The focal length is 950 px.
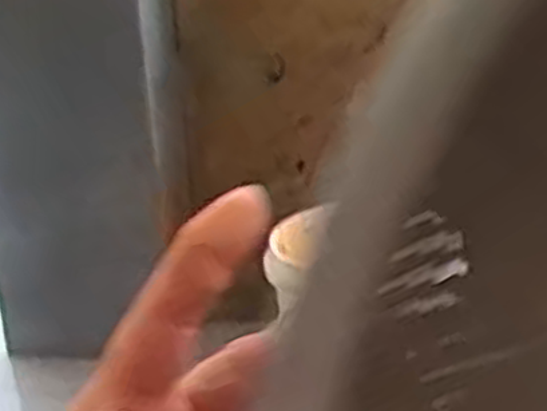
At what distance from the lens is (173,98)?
1.35 meters

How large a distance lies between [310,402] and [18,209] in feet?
4.40

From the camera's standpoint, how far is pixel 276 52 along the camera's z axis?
4.278ft

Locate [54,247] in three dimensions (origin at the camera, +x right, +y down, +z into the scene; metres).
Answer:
(-0.376, 0.070, 1.599)

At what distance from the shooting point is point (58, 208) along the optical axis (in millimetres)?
1582

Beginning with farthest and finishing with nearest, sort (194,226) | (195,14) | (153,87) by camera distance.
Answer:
1. (153,87)
2. (195,14)
3. (194,226)

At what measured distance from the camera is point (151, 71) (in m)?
1.31

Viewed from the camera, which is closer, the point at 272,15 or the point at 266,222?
the point at 266,222

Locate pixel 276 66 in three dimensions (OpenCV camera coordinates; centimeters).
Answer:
(0.3, -18.8, 130.1)

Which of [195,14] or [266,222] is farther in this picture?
[195,14]

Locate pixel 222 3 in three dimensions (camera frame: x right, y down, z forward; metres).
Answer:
(-0.064, -0.251, 1.194)

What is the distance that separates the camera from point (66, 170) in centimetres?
150.8

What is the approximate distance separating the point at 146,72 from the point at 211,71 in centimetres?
9.6

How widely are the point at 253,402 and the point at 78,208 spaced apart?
1297 mm

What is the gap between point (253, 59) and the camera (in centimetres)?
130.0

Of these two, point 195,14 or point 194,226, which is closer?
point 194,226

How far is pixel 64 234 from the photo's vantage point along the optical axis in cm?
159.9

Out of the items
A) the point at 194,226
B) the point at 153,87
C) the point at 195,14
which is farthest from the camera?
the point at 153,87

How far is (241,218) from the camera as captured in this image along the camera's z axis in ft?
0.89

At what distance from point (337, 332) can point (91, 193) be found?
132.7cm

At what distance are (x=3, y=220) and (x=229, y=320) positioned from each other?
1.37 metres

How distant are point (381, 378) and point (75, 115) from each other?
1.15 metres

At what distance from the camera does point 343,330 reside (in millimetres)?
281
